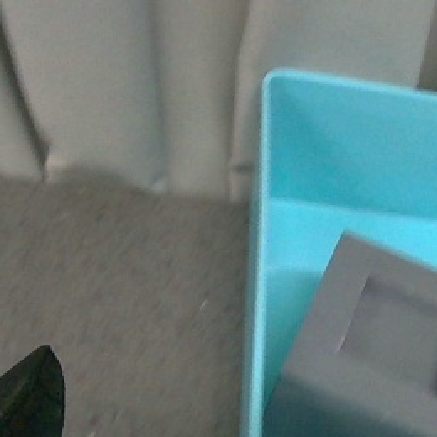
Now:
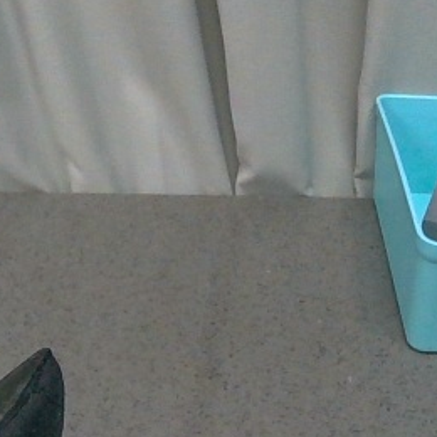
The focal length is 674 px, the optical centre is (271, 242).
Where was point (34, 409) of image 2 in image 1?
on the gripper
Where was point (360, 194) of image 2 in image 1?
[234, 194]
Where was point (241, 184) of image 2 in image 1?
[52, 168]
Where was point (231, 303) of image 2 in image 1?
out of view
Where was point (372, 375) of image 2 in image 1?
out of view
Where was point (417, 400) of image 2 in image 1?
out of view
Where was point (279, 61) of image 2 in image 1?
[98, 9]
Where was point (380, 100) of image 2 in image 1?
[269, 80]
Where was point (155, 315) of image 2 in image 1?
out of view
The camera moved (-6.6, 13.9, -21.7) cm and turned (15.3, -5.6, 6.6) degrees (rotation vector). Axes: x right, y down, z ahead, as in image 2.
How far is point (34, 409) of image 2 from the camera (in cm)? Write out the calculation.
In image 1: it moves with the camera, so can't triangulate
Depth ≈ 8.7 cm
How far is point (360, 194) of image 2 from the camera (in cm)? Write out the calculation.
In image 1: (234, 194)
Lens distortion: small
With the camera's turn undone = (234, 194) rotated by (-15.3, 5.6, -6.6) degrees = (305, 376)
Parallax in y = 376 - 194 = 182 px
Pixels from centre = 376 - 242 = 134 px
Depth = (focal length × move down - pixels from centre × move ahead) / parallax = (674 × 13.9 - 134 × (-21.7)) / 182 = (9368.6 - (-2907.8)) / 182 = 12276.4 / 182 = 67.5 cm
